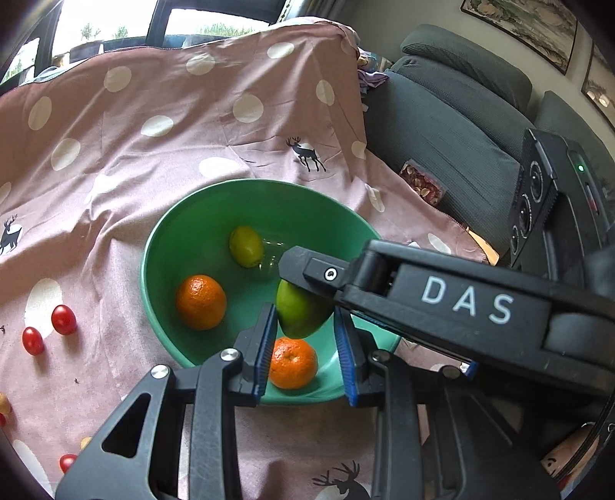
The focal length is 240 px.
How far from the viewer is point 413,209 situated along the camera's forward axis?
0.53 meters

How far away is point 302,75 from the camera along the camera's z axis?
1.409 feet

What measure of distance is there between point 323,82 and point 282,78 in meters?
0.10

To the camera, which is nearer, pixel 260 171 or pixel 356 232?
pixel 356 232

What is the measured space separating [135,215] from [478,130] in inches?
33.52

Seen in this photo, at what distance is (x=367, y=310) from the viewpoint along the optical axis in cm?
6.7

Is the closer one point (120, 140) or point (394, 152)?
point (120, 140)

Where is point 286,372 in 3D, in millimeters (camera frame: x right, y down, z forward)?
(-16, 86, 152)

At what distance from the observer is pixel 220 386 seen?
60 mm

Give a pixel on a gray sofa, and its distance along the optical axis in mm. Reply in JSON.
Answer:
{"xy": [442, 115], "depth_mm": 549}

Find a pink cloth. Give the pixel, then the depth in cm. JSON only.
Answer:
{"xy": [154, 154], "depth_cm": 31.7}

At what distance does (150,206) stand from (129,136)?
0.23 m

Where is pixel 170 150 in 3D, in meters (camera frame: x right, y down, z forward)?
(-0.242, -0.179, 0.337)

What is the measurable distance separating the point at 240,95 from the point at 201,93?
87 mm

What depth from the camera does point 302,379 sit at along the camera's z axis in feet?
0.51

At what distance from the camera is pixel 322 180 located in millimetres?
446

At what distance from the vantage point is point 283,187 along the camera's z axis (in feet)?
0.77

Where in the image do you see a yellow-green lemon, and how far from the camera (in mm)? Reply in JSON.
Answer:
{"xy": [246, 246], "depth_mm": 231}

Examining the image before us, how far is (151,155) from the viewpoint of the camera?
0.31 m

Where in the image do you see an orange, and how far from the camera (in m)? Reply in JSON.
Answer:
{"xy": [201, 302], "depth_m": 0.161}

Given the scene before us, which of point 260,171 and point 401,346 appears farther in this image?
point 260,171
